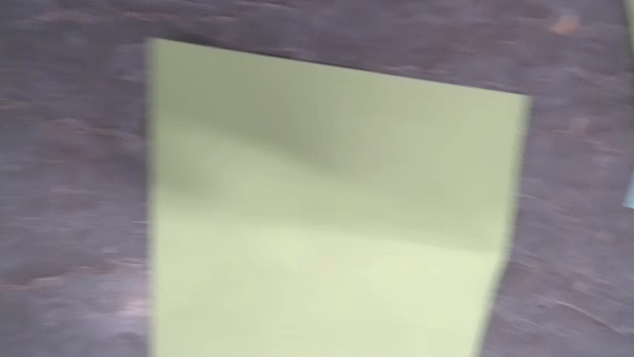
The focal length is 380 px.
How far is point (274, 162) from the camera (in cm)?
14.9
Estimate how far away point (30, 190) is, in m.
0.139
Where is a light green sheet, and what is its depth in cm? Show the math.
Position in the image: (333, 181)
Edge pixels: (155, 282), (486, 319)
Span in the image = √((486 − 155)² + (319 − 282)²) = 333 px
Real span ≈ 14.7 cm
Distance from the camera = focal length × real span / span in the image = 380 × 14.7 / 333 = 16.8 cm
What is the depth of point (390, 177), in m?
0.157
